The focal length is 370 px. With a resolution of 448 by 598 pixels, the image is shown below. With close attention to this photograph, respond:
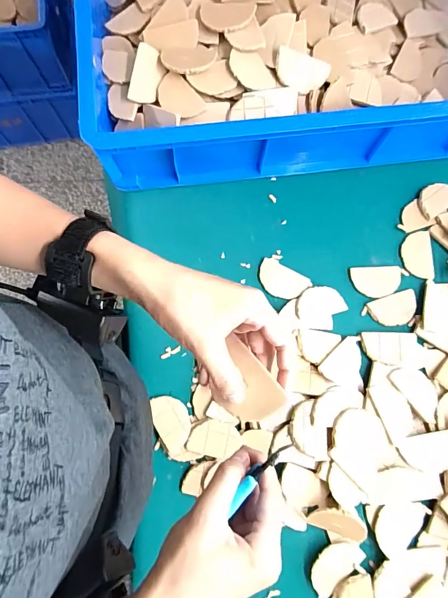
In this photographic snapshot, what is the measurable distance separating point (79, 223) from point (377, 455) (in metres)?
0.422

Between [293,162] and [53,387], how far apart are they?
45.2cm

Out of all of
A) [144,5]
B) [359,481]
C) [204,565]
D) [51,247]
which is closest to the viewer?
[204,565]

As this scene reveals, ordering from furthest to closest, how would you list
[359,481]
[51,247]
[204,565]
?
1. [359,481]
2. [51,247]
3. [204,565]

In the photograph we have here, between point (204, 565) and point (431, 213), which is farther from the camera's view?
point (431, 213)

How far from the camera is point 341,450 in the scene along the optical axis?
43.6 centimetres

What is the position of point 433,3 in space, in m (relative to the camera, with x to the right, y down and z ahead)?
(0.339, -0.477, 0.596)

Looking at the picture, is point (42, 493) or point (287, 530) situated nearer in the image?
point (42, 493)

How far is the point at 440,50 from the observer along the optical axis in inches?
22.87

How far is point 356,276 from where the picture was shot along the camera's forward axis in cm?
51.7

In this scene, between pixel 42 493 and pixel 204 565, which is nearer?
pixel 42 493

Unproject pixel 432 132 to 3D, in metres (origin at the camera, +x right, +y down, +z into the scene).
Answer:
(0.286, -0.228, 0.505)

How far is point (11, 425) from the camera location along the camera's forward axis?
177 millimetres

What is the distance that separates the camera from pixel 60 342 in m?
0.320

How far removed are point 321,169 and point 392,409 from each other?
347 millimetres

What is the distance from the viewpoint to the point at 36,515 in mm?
191

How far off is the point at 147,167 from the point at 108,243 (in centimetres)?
27.7

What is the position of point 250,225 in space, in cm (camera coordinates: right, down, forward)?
(3.9, -10.7, 54.2)

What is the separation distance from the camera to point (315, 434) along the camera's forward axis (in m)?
0.440

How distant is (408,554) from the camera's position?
1.433ft

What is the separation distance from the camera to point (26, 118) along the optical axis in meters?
1.266

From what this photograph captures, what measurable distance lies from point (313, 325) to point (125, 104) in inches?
14.72

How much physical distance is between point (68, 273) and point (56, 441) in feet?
0.370
